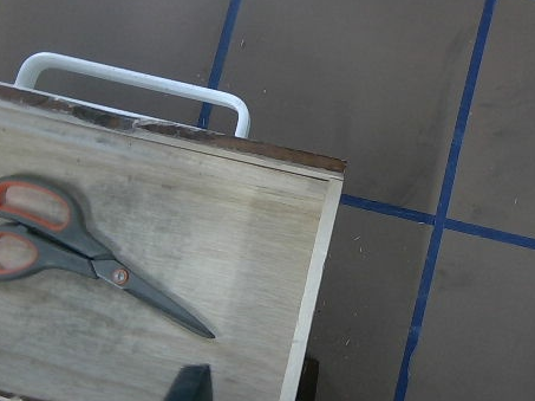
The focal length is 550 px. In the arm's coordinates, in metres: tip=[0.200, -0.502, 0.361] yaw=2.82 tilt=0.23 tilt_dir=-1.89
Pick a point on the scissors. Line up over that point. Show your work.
Scissors: at (46, 237)
Spot straight below the gripper: (352, 287)
Offset right in the picture ≈ -0.225 m
Offset up in the picture ≈ 0.049 m
Picture right, in the arm's axes = (cos(yaw), sin(yaw)) = (cos(2.82), sin(2.82)) = (-0.949, 0.316)
Picture up, in the arm's axes = (-sin(yaw), cos(yaw)) = (-0.316, -0.949)
Move = offset right · picture right + offset up · picture up = -0.225 · (-0.949, 0.316) + 0.049 · (-0.316, -0.949) = (0.198, -0.118) m
New position = tip + move = (0.200, -0.502) + (0.198, -0.118) = (0.398, -0.620) m
Distance to move = √(0.198² + (-0.118)²) = 0.230 m
Lined up already (within 0.02 m)? 0.230 ≥ 0.02, so no
